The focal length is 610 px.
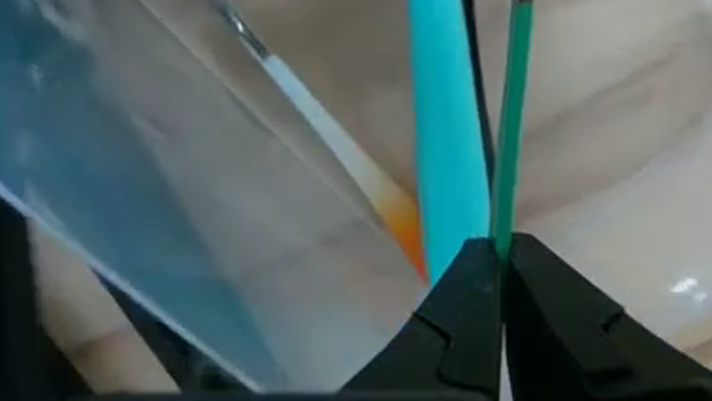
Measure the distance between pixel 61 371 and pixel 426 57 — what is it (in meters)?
0.150

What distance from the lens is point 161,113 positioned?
0.562 ft

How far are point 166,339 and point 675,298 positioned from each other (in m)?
0.171

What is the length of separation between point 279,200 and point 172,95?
0.137 ft

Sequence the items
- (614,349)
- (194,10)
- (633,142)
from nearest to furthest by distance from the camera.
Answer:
(614,349), (194,10), (633,142)

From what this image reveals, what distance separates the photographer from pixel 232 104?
17.1cm

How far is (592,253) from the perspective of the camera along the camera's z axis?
198mm

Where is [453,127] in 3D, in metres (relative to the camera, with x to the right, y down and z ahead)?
(0.023, -0.017, 0.143)

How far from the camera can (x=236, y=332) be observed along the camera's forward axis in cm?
20.2

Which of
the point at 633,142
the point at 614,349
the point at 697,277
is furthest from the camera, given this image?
the point at 697,277

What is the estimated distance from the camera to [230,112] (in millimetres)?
172

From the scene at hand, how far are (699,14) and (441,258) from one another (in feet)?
0.341

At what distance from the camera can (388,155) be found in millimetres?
179

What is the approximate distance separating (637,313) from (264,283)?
12.9cm

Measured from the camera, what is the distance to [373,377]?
0.205 feet

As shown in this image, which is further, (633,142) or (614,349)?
(633,142)

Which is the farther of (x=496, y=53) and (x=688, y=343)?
(x=688, y=343)

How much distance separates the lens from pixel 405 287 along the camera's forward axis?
199 millimetres

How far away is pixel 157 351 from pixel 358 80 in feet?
0.348

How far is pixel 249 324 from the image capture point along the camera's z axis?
0.202m

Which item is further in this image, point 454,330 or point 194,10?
point 194,10

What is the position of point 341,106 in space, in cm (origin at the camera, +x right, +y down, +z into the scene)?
(-0.4, -2.7, 17.2)

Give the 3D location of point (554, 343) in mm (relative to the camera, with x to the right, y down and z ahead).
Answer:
(22, 16, 67)
